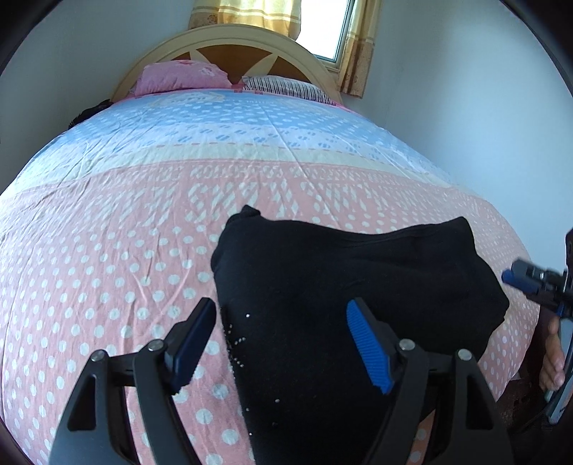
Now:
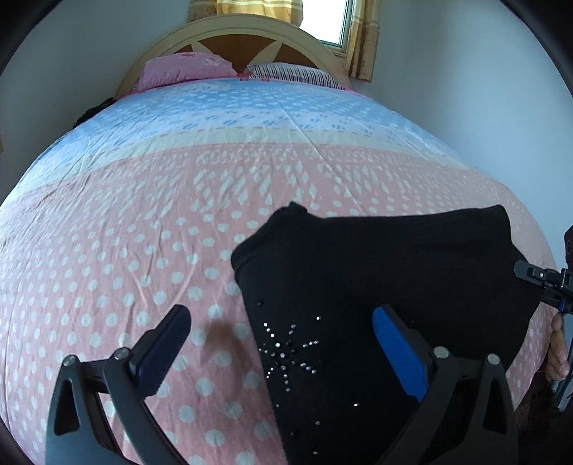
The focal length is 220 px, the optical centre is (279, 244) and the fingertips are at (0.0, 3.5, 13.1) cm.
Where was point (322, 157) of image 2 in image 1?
[306, 176]
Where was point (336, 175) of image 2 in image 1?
[317, 193]
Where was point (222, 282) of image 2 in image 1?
[213, 284]
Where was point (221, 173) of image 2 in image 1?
[213, 187]
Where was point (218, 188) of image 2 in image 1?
[211, 201]
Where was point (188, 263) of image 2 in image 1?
[183, 268]
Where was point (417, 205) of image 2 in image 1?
[392, 221]
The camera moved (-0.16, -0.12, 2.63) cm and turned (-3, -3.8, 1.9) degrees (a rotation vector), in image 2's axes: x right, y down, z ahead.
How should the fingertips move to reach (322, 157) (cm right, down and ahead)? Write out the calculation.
In image 1: (306, 176)
Lens distortion: small
Without the rotation = (306, 176) rotated by (3, 3.8, -1.9) degrees = (319, 161)
Parallax in y = 161 − 157 = 4 px, too small to triangulate
Depth ≈ 28.7 cm
Right of the camera ≈ 6.0 cm
Down from the camera ≈ -12.2 cm
From the fingertips = (right, down, depth) − fingertips = (6.0, -12.2, 28.7) − (0.0, 3.5, 13.1) = (6.0, -15.7, 15.6) cm
Between the fingers? no
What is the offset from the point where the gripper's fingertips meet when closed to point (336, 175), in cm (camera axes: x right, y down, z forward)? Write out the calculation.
In image 1: (317, 193)
Lens distortion: small
Without the rotation = (317, 193) rotated by (3, 3.8, -1.9) degrees = (331, 178)
Parallax in x = 331 − 336 = -5 px, too small to triangulate
Depth ≈ 25.4 cm
Right of the camera ≈ 6.9 cm
Down from the camera ≈ -8.5 cm
From the fingertips = (right, down, depth) − fingertips = (6.9, -8.5, 25.4) − (0.0, 3.5, 13.1) = (6.9, -12.0, 12.3) cm
Between the fingers? no
